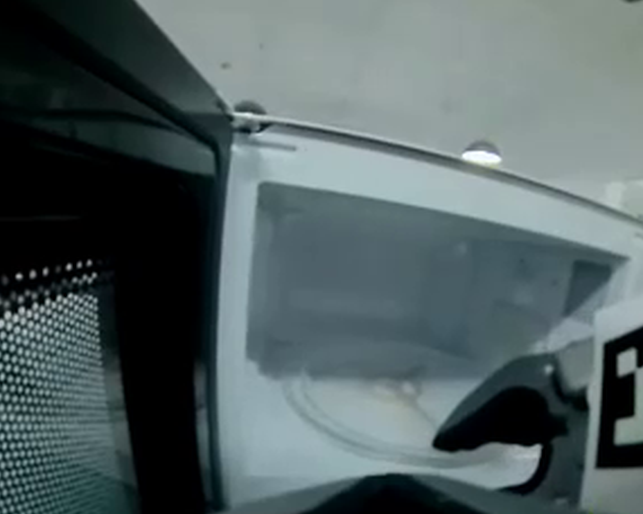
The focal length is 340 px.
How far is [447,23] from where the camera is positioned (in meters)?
2.854

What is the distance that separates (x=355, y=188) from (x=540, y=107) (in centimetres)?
433.4

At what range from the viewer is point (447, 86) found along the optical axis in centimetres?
362.4

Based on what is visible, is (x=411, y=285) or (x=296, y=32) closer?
(x=411, y=285)

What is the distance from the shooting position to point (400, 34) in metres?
3.145

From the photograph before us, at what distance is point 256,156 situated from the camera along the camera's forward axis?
175 mm

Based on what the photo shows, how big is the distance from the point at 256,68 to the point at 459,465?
4559 millimetres

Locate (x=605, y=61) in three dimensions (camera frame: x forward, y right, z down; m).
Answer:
(2.404, 2.563, -1.974)

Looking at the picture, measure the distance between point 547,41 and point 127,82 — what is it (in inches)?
151.47

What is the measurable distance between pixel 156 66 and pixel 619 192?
5162 millimetres

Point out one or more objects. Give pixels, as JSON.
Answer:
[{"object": "plate", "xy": [355, 406]}]

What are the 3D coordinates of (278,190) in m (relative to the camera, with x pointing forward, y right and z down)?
(0.195, -0.024, -0.038)

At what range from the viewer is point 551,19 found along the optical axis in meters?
2.354

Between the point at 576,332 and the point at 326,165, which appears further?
the point at 576,332

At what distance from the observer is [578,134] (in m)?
3.314

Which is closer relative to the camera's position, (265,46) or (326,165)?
(326,165)

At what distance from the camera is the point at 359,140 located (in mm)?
183

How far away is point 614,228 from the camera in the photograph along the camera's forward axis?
209 mm
